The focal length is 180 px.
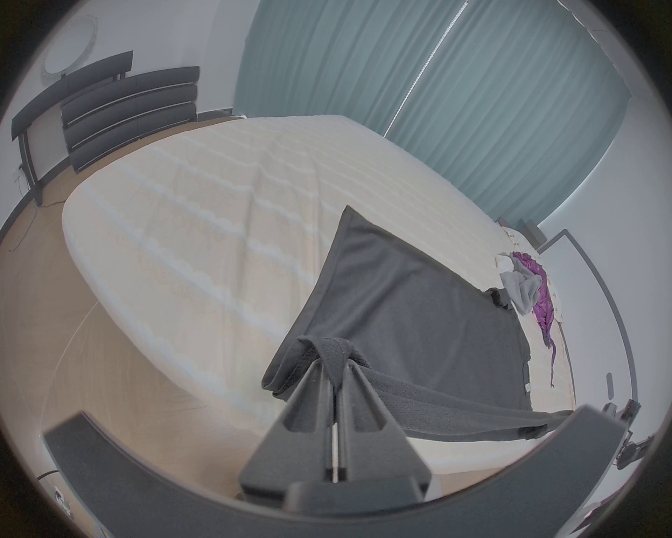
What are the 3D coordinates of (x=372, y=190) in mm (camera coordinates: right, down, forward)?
(91, -195, 421)

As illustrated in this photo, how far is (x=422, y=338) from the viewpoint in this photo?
0.227 metres

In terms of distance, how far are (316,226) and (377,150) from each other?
0.698m

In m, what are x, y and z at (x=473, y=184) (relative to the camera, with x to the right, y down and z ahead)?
(1.192, -0.736, 1.246)

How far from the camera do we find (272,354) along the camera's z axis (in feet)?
0.507

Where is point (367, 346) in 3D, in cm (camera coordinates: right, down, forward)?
(3.5, 8.6, 19.0)

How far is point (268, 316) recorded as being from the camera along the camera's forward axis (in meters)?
0.173

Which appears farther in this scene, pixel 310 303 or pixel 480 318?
pixel 480 318

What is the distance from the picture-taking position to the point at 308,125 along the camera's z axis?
1.959 ft

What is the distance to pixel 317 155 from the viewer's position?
0.429 metres

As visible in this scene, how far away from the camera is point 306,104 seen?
4.198 ft

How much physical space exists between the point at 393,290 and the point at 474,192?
66.88 inches

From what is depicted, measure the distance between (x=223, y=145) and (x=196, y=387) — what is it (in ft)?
1.450

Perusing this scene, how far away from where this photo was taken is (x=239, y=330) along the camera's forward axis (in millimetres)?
154

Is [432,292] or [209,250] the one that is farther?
[432,292]

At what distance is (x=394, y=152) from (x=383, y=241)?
0.822 meters

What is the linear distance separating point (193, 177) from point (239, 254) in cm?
18.3

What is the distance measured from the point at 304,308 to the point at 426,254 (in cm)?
26.7

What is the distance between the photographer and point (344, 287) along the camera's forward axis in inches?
8.67

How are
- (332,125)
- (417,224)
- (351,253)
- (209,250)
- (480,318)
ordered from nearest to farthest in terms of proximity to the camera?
1. (209,250)
2. (351,253)
3. (480,318)
4. (417,224)
5. (332,125)

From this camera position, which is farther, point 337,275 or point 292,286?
point 337,275

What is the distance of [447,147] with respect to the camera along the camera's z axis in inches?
45.02

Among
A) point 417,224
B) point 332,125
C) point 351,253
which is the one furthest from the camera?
point 332,125
